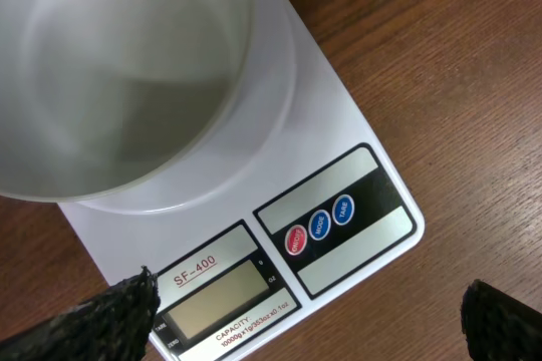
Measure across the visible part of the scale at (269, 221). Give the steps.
Actual size ~ 15.1 cm
Edges: (106, 277), (358, 111)
Size in pixels = sqrt((358 - 106)**2 + (277 - 111)**2) = 302 px
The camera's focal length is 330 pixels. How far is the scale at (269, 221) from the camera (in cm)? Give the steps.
Depth = focal length * actual size / size in pixels = 330 * 15.1 / 302 = 16.5 cm
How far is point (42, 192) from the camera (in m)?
0.10
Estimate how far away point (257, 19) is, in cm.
15.0
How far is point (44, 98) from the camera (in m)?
0.14
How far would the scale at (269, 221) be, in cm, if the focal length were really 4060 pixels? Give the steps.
Depth = focal length * actual size / size in pixels = 4060 * 15.1 / 302 = 203.0 cm
